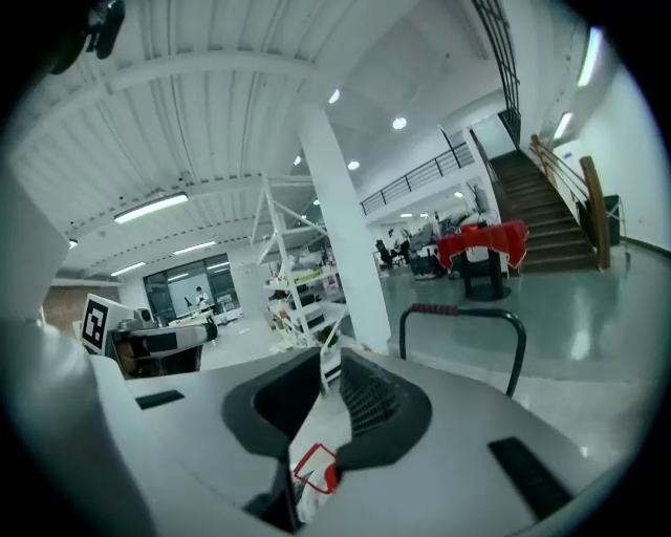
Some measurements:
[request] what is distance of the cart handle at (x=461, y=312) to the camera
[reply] Somewhere near 45.9 cm.
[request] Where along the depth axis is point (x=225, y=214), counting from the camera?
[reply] It's 323.0 cm away.
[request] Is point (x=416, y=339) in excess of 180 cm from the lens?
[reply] No.
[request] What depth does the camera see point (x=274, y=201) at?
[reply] I'd estimate 113.6 cm.
